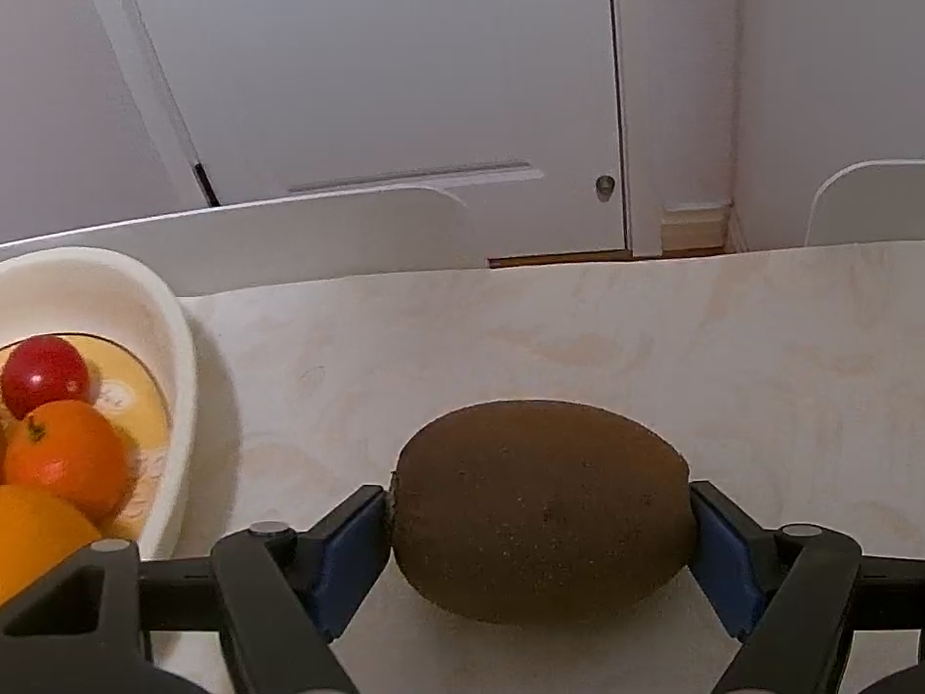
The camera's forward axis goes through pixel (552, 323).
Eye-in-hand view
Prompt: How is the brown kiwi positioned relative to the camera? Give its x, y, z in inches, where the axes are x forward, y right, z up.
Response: (5.0, 0.0, -1.2)

